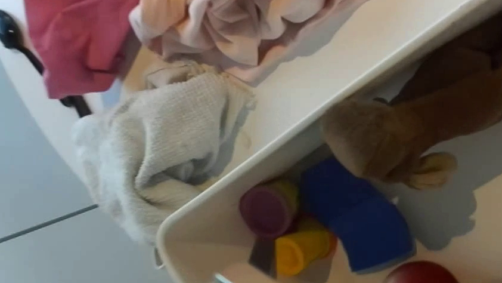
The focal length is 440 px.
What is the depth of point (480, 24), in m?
0.264
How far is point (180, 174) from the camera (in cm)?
45.6
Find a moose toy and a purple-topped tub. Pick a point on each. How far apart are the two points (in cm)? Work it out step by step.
Moose toy: pixel (459, 93), depth ≈ 25.7 cm
Purple-topped tub: pixel (267, 211), depth ≈ 40.3 cm
Gap across the image ≈ 14.9 cm
Depth gap = 40.3 - 25.7 = 14.6 cm
Total distance = sqrt(gap across the image^2 + depth gap^2) = sqrt(14.9^2 + 14.6^2) = 20.9 cm
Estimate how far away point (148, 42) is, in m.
0.446
